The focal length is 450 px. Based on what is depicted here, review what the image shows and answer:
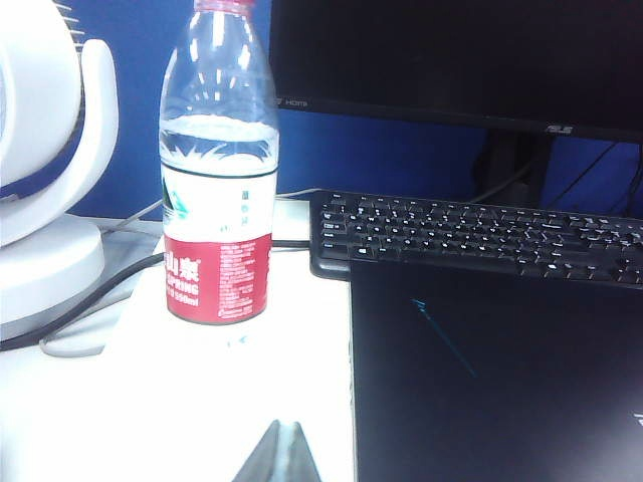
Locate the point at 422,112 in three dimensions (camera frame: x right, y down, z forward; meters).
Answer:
(0.096, -0.134, 0.472)

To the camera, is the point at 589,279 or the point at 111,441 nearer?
the point at 111,441

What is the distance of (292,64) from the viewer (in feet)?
1.46

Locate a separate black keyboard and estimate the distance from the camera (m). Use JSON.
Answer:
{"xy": [477, 234], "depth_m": 0.484}

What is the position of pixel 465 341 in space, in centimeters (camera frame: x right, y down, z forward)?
(9.4, 6.9, 31.7)

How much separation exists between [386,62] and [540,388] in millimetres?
322

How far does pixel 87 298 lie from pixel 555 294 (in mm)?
393

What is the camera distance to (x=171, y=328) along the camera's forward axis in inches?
11.20

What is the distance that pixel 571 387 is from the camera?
0.28 meters

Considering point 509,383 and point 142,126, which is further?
point 142,126

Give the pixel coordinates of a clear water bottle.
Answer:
[218,166]

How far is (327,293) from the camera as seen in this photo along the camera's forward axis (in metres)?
0.37

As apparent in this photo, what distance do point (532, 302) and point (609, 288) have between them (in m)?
0.10

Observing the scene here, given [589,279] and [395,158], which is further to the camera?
[395,158]

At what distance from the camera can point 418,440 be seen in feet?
0.77

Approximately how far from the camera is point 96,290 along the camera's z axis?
38.0 centimetres

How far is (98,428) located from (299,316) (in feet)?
0.48

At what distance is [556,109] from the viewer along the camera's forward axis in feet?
1.58

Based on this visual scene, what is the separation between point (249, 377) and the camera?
0.27m
